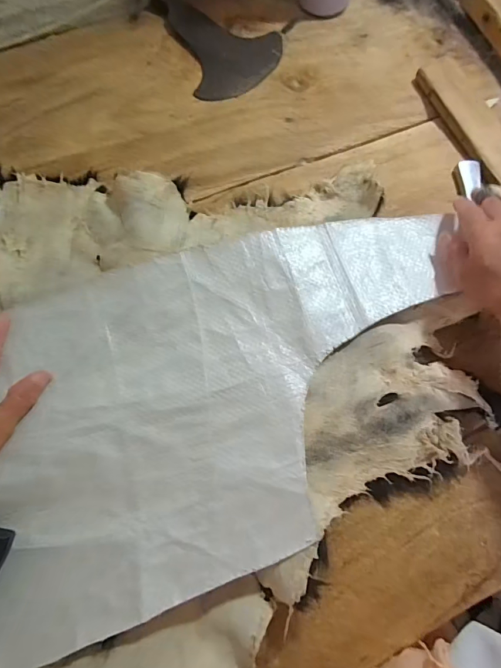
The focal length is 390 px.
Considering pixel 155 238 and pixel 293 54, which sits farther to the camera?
pixel 293 54

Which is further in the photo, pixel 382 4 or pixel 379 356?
pixel 382 4

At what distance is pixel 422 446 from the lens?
316 mm

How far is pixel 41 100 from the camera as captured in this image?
0.445 meters

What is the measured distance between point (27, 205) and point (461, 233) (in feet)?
1.290

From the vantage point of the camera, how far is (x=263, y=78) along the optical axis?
43.3 centimetres

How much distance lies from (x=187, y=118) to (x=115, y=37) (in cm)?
14.8

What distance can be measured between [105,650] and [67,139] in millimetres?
460

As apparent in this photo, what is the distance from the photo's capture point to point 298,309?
0.344 metres

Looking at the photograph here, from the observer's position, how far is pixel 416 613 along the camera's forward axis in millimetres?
299

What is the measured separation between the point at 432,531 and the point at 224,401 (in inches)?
7.95

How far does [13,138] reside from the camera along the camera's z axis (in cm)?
43.8

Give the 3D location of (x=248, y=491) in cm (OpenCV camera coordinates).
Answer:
(0.0, 12.2, 30.8)

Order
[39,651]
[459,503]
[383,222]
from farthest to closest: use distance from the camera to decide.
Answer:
[383,222] > [459,503] > [39,651]

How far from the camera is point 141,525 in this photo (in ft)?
1.024

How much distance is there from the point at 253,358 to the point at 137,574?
0.180 m

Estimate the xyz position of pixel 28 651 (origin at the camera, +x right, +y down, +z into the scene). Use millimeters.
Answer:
(-151, 219, 291)

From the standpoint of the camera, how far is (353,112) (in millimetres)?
424

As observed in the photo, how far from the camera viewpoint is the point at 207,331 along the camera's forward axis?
34.9cm

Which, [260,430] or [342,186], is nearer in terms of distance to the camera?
[260,430]

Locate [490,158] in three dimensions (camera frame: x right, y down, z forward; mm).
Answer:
(251, -183, 378)

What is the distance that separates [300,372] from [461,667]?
0.213 metres

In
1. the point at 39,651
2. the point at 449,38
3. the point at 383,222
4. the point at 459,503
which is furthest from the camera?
the point at 449,38
